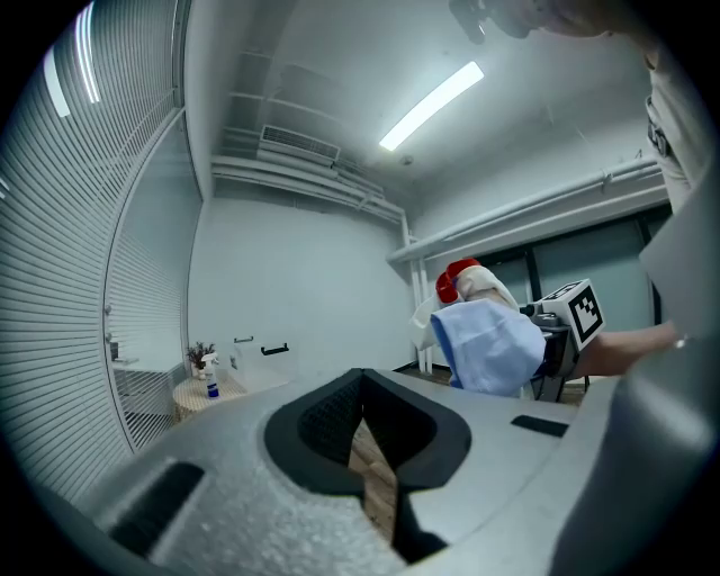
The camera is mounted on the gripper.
Measured from the camera, the point at (300,165) is 157 centimeters away.
The point at (259,329) is at a depth of 163 centimeters.
Relative to the camera, the point at (312,194) sits at a depth of 194 centimeters.
The camera depth at the point at (381,149) is 188 centimeters.
Looking through the camera, the point at (455,172) is about 206 centimeters away.
